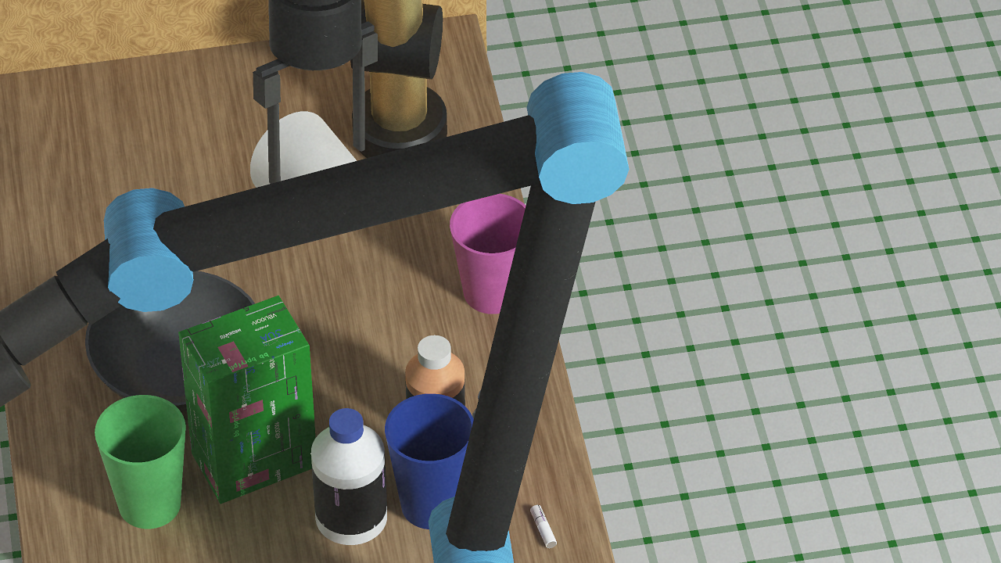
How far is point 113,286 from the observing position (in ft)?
8.998

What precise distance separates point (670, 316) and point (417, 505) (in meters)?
1.381

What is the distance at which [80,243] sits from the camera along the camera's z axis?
341.0 centimetres

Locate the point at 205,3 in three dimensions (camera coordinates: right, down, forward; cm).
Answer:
(-29.9, -28.2, 354.4)

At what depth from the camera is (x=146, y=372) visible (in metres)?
3.296

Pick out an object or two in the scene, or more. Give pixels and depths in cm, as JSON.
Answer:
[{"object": "battery", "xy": [543, 526], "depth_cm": 316.5}]

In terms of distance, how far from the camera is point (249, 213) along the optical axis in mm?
2698

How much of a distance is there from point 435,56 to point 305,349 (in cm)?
43.4

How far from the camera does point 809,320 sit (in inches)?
176.41

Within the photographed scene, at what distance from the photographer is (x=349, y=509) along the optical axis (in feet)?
10.254

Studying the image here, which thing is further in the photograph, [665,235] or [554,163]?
[665,235]

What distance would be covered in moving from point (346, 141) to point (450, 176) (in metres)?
0.892

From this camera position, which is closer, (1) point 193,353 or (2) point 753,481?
(1) point 193,353

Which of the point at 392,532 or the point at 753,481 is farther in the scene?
the point at 753,481

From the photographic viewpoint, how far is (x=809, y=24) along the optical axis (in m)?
4.842

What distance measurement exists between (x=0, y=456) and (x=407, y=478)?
133.5 cm

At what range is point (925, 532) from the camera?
4.254m

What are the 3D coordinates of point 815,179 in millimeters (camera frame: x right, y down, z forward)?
(418, -136, 4646)
